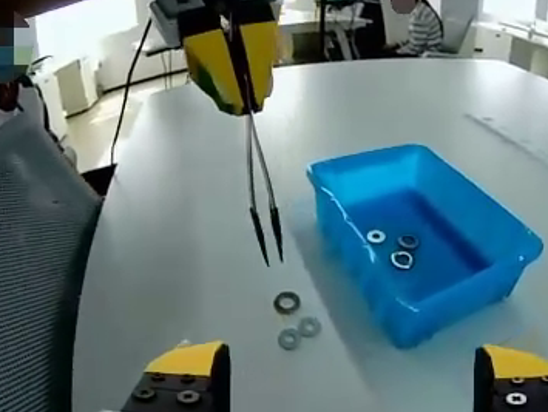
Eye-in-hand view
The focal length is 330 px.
Of the surface at (451, 324) and the surface at (528, 198), the one in front from the camera's view is the surface at (451, 324).
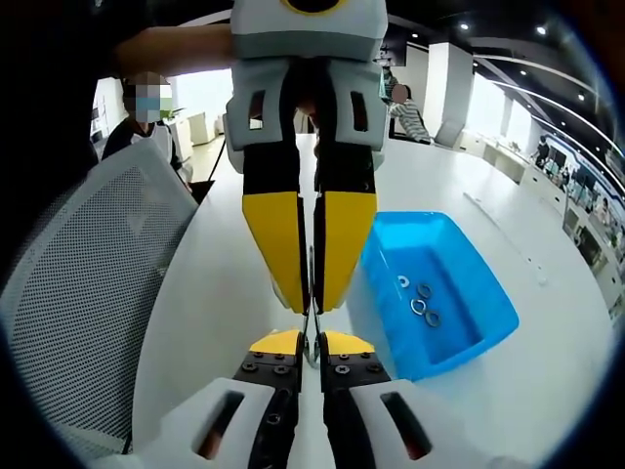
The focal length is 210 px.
Of the surface at (280, 289) and the surface at (419, 336), the one in front from the camera's view is the surface at (280, 289).
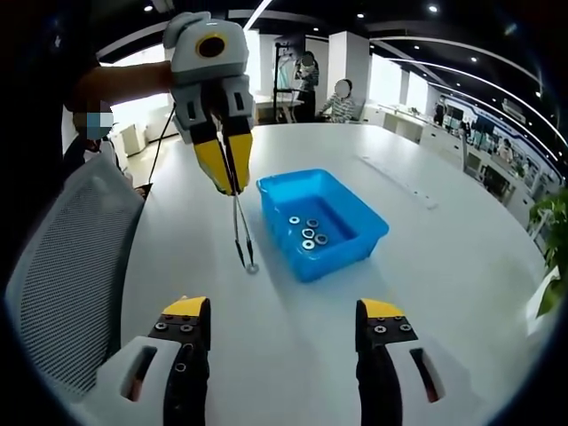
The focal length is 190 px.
Of the surface at (237, 110) and the surface at (419, 231), the one in front from the camera's view is the surface at (237, 110).
